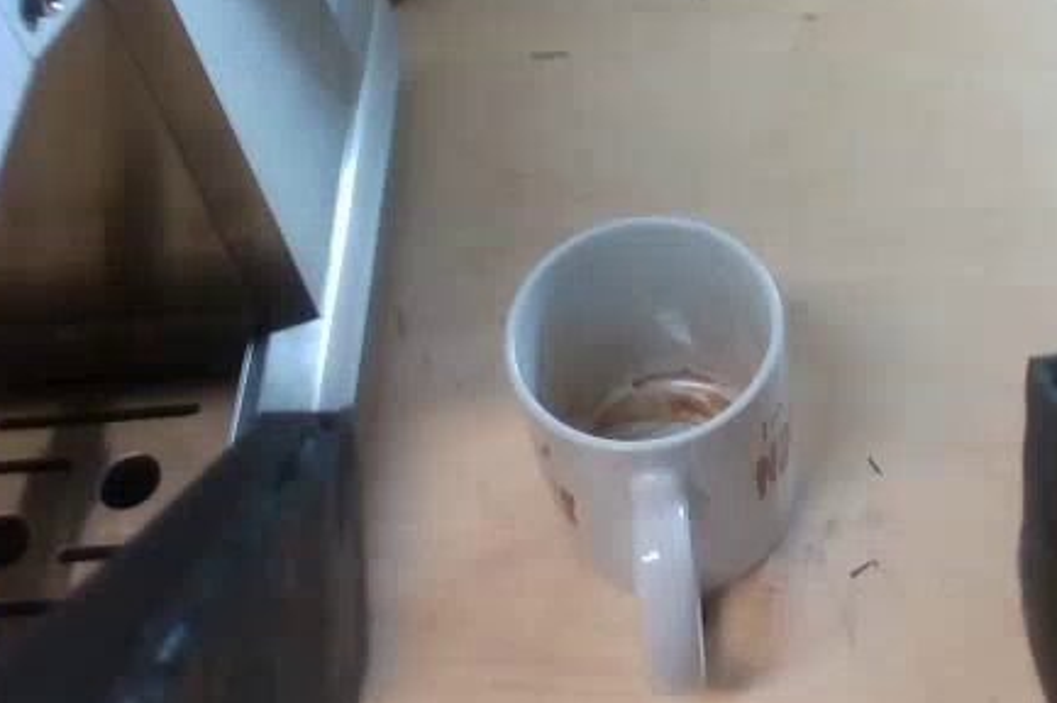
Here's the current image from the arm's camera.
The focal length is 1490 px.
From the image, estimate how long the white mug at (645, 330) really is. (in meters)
It measures roughly 0.118 m.
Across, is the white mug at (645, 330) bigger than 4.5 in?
no
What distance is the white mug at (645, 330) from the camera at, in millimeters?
485 mm or so.
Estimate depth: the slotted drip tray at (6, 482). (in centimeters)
Around 46.4 cm.
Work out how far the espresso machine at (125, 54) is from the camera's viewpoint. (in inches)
Maybe 16.1 in.
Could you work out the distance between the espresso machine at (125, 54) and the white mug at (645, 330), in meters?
0.181 m
